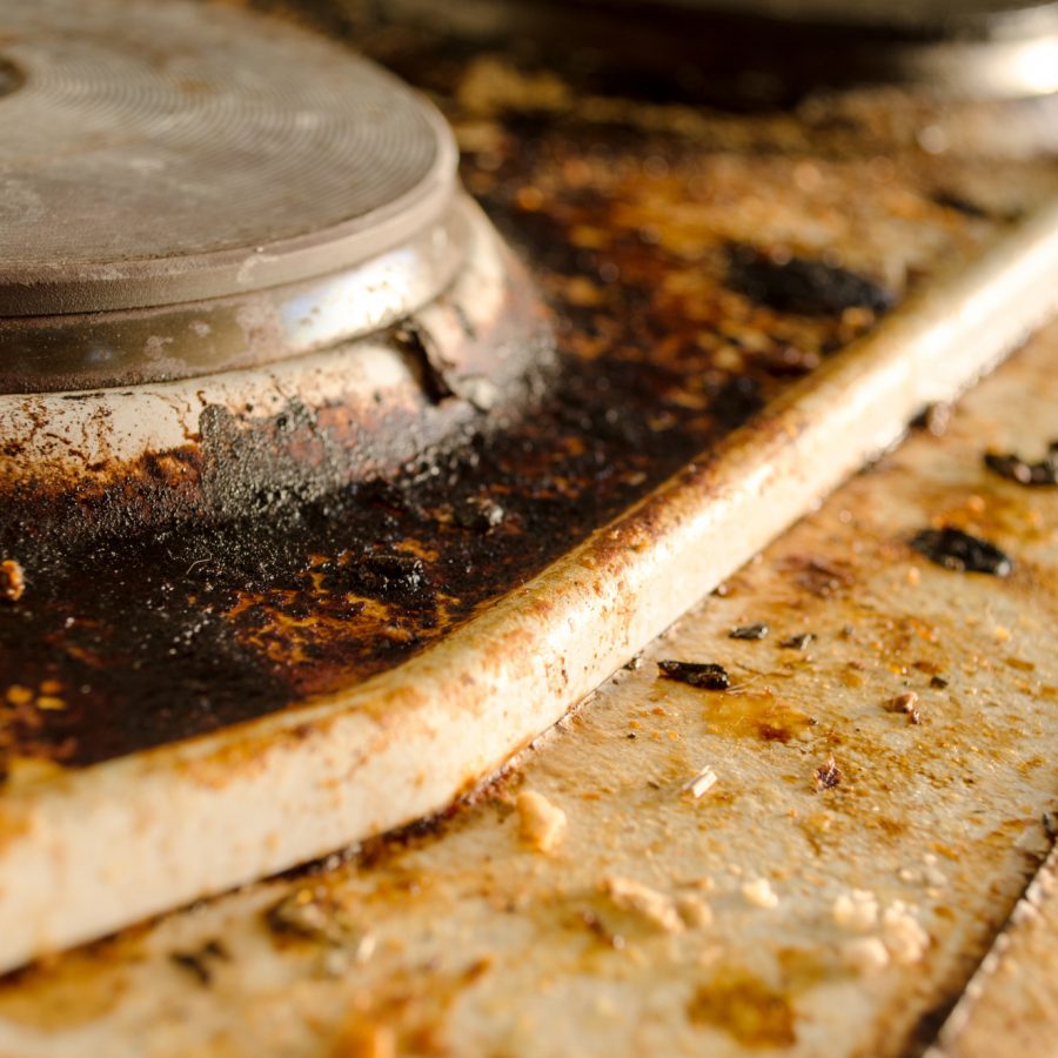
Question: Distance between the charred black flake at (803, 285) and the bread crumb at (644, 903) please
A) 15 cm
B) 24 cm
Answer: A

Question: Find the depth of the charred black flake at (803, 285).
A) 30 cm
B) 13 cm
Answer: A

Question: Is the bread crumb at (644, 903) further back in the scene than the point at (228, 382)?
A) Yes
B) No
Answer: B

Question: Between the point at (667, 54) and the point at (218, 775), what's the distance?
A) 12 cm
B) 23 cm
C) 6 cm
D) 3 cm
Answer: B

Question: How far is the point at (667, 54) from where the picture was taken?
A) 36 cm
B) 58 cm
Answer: A

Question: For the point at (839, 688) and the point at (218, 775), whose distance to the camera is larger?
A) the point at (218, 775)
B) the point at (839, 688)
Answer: B

